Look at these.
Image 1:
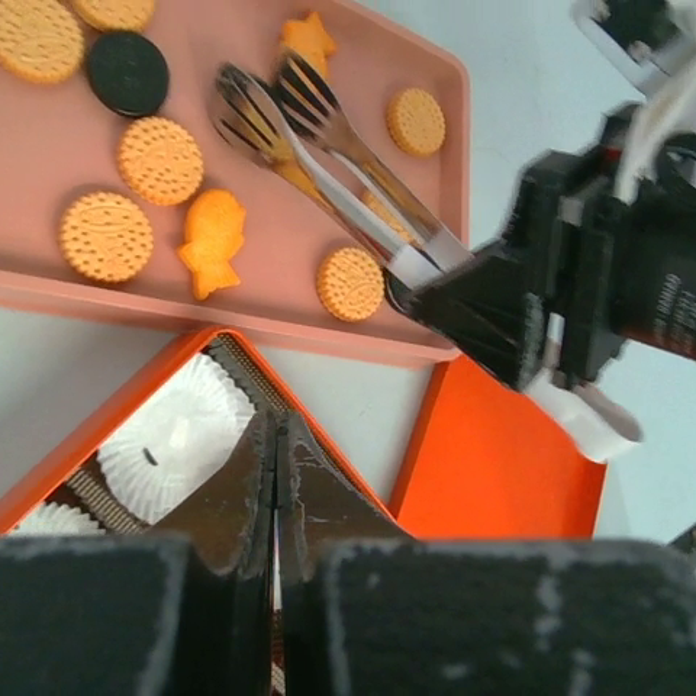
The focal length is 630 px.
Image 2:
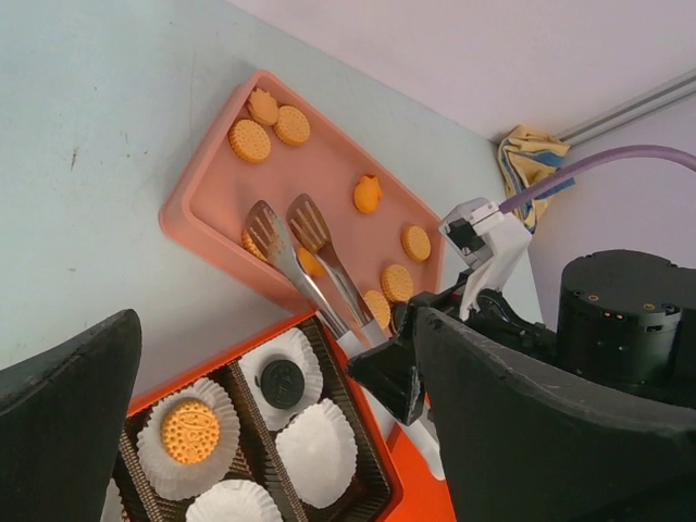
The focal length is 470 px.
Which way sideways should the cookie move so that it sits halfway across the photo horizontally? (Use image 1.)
right
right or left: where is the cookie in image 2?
left
